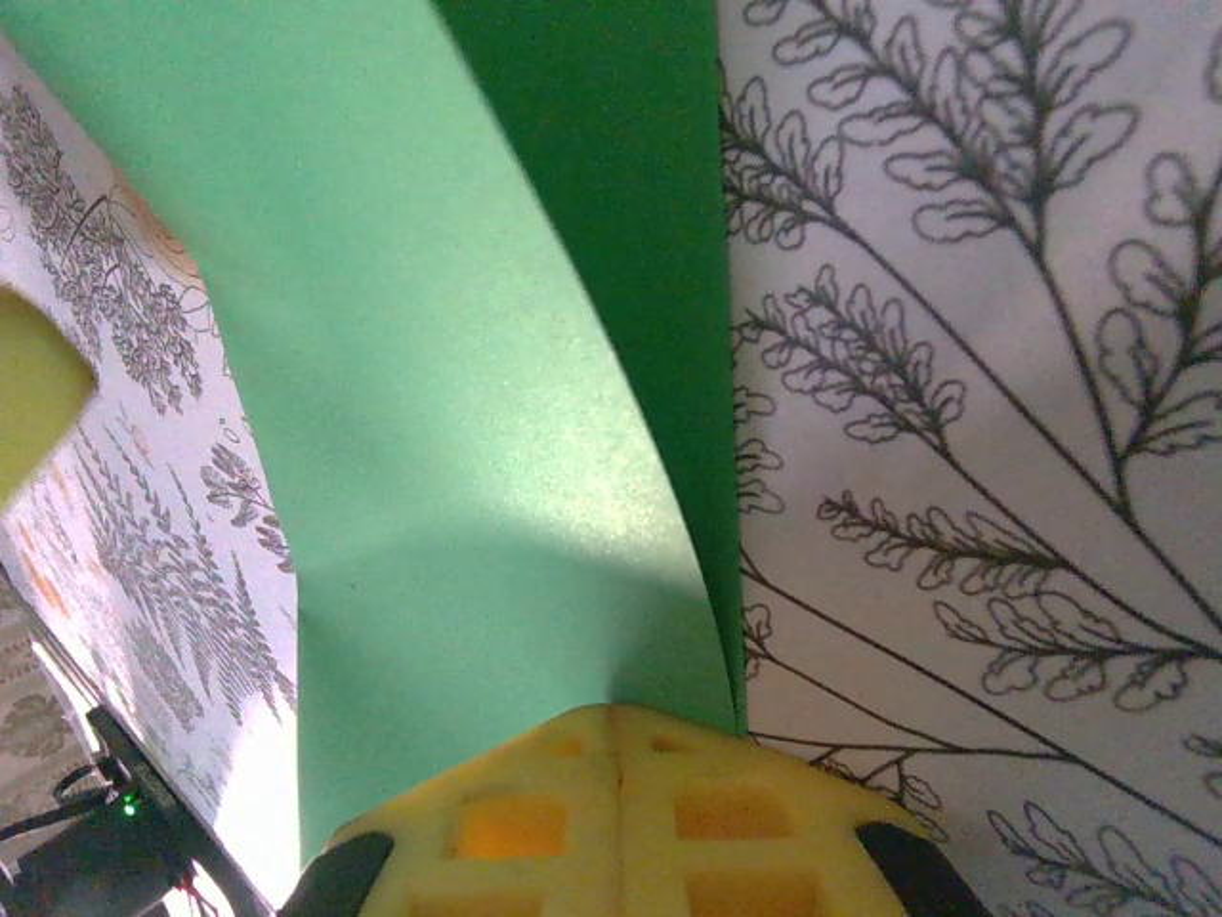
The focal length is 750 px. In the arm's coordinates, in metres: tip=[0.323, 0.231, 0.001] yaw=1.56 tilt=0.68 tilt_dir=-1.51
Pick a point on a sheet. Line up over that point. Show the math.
Sheet: pixel (440, 421)
Where the gripper would land: (626, 741)
Error right in the image ~ -0.029 m
Error up in the image ~ 0.036 m
Image right, in the arm's axes = (cos(yaw), sin(yaw)) = (cos(1.56), sin(1.56)) = (0.011, 1.000)
Image up, in the arm's axes = (-sin(yaw), cos(yaw)) = (-1.000, 0.011)
Move = error right * image right + error up * image up = -0.029 * (0.011, 1.000) + 0.036 * (-1.000, 0.011) = (-0.036, -0.029) m
New position = tip + move = (0.323, 0.231) + (-0.036, -0.029) = (0.287, 0.202) m
Distance to move = sqrt((-0.036)**2 + (-0.029)**2) = 0.046 m
Already lined up (within 0.02 m)? 0.046 >= 0.02, so no
